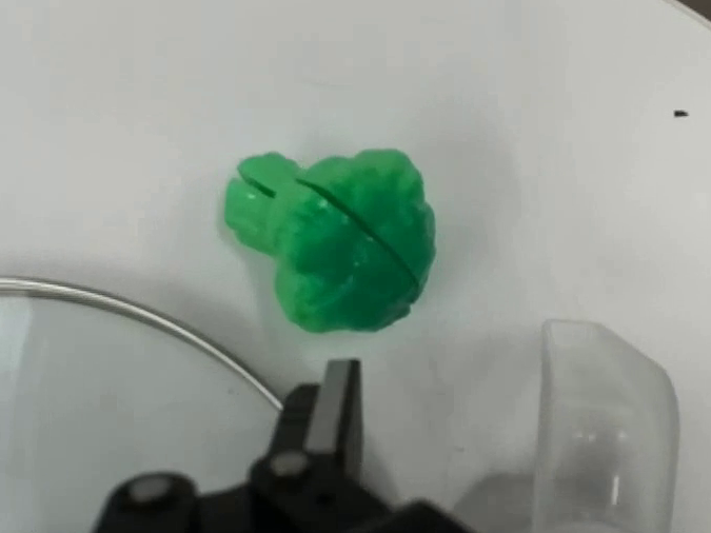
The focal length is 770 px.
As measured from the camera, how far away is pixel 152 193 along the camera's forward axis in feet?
0.818

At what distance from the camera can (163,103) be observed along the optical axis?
25.0cm

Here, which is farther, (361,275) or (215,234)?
(215,234)

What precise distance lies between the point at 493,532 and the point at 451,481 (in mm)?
20

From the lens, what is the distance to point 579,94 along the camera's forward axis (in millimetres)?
231

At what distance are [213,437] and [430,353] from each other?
0.072 m

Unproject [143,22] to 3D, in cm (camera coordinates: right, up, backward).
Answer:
(-6.6, 7.6, -25.2)

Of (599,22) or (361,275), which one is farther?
(599,22)

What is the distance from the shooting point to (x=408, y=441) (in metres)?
0.234

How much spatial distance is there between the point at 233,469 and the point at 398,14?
5.85 inches

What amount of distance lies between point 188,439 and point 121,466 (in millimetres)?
23

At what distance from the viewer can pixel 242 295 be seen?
24.3 centimetres

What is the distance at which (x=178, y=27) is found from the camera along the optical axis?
0.250m

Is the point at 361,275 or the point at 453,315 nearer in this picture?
the point at 361,275

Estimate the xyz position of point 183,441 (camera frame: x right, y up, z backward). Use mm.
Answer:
(-53, -54, -241)

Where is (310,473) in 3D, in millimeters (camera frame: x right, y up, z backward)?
(-7, -31, -113)

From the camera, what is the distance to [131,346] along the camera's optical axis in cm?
24.5

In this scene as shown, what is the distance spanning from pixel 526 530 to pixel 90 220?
16.6cm

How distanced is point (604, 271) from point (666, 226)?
0.074ft

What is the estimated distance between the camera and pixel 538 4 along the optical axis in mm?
234

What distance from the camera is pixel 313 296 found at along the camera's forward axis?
0.192m
